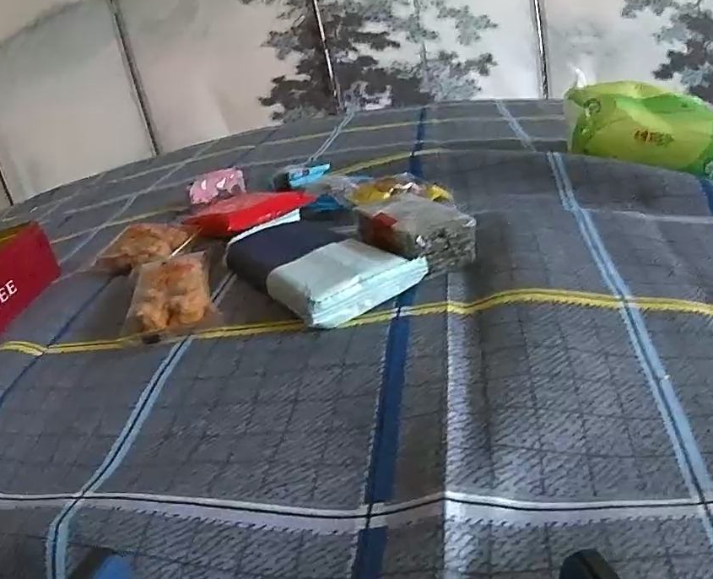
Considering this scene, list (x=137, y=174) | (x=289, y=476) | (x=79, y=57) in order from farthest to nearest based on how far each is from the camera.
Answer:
(x=79, y=57) → (x=137, y=174) → (x=289, y=476)

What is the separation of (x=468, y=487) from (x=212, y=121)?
1257mm

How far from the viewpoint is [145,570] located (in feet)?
0.430

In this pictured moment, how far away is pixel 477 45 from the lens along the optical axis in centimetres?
108.9

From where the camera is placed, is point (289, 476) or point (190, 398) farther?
point (190, 398)

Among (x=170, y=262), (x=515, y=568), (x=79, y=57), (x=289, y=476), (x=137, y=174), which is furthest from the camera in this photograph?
(x=79, y=57)

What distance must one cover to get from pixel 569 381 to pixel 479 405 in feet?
0.116

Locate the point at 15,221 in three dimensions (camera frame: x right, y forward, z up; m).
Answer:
(-0.553, 0.719, 0.141)

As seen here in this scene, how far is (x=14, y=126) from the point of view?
47.22 inches

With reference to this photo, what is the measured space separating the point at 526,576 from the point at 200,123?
1305 mm

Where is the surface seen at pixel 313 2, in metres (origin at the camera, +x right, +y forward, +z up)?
(-0.089, 1.040, 0.657)

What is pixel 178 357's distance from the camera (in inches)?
9.25

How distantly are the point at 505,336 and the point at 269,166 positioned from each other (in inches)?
16.85

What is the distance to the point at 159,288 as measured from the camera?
0.891 feet

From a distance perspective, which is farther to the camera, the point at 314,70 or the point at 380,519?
the point at 314,70

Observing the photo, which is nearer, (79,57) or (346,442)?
(346,442)

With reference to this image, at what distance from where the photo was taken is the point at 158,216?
0.490 m

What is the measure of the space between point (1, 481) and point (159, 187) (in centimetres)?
47.9

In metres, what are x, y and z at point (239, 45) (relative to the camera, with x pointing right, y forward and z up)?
(-0.265, 1.113, 0.591)

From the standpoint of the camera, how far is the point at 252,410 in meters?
0.191

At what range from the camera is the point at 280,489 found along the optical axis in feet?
0.503

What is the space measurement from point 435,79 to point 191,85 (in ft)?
1.909

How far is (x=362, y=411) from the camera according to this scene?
0.589ft
